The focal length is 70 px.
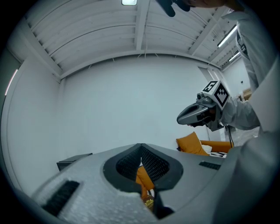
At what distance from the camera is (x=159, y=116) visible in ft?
3.328

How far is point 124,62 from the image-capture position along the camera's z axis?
121.7 centimetres

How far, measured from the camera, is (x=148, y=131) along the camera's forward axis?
0.941 meters

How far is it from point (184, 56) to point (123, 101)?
2501 millimetres

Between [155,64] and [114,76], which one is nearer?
[114,76]

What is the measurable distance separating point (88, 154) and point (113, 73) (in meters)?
1.438

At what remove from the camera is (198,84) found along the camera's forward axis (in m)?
1.343

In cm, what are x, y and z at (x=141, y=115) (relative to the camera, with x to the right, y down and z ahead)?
(1.9, 5.3, 98.8)

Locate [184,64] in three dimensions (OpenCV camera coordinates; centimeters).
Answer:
(131.1, -140.7, 147.1)

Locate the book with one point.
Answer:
(149, 202)

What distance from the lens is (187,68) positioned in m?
1.433

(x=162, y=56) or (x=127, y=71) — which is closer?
(x=127, y=71)

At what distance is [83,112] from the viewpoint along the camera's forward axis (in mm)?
883

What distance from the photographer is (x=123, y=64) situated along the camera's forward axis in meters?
1.197

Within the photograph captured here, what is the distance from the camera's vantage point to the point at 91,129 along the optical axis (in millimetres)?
848

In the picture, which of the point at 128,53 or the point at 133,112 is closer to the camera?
the point at 133,112

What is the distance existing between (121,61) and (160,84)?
3.343ft

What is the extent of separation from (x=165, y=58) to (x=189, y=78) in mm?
804
